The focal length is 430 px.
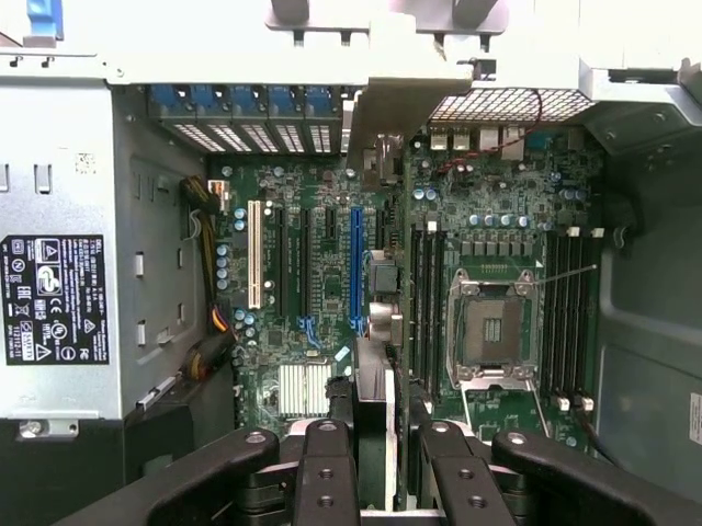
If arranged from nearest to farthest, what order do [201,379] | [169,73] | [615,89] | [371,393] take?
1. [371,393]
2. [169,73]
3. [615,89]
4. [201,379]

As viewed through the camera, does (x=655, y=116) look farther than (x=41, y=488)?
Yes

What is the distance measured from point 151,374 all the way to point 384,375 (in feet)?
0.583

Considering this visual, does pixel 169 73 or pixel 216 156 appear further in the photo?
pixel 216 156

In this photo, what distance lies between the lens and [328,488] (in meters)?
0.079

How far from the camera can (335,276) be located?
0.359 metres

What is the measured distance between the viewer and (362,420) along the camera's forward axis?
123mm

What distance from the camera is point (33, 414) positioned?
0.703 ft

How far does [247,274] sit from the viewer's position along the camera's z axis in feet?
1.167

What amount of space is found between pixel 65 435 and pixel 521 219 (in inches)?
13.43

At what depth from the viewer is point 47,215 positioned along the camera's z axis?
20.7 centimetres

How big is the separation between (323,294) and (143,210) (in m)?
0.161

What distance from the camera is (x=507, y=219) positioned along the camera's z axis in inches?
13.97

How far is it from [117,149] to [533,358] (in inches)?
13.44

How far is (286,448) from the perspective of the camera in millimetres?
106

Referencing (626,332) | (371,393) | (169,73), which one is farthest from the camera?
(626,332)

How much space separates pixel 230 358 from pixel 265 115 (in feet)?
0.634

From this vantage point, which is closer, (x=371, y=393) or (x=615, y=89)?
(x=371, y=393)

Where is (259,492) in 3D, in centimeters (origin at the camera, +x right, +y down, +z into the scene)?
(-2.0, 5.0, 9.6)

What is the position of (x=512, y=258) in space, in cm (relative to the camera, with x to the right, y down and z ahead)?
(13.7, -0.9, 36.2)

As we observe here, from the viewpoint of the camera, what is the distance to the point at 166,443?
0.782 ft

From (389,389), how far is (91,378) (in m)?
0.167

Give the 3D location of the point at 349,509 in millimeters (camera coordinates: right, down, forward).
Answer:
(0, 41, 73)
